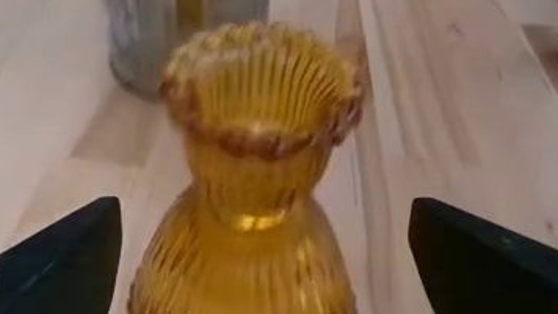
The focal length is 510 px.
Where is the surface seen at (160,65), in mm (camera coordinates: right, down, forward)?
(-50, -39, 211)

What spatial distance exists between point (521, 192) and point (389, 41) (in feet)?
0.35

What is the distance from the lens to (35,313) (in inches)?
2.56

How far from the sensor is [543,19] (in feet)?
0.99

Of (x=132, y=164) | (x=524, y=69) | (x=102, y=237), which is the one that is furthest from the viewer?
(x=524, y=69)

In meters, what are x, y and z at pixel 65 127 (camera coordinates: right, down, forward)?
(-0.091, -0.012, 0.208)

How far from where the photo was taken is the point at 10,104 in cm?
21.5

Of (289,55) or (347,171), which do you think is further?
(347,171)

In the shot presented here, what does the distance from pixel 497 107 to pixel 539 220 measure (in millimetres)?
64

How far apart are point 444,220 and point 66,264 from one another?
0.07 meters

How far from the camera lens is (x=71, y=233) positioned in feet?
0.27

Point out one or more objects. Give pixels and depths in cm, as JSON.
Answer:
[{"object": "holder", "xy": [250, 240], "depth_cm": 11.5}]

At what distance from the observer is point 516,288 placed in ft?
0.26

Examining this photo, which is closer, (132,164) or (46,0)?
(132,164)

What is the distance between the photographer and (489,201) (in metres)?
0.20

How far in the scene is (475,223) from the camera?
9.5 cm

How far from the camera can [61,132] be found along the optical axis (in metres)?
0.21
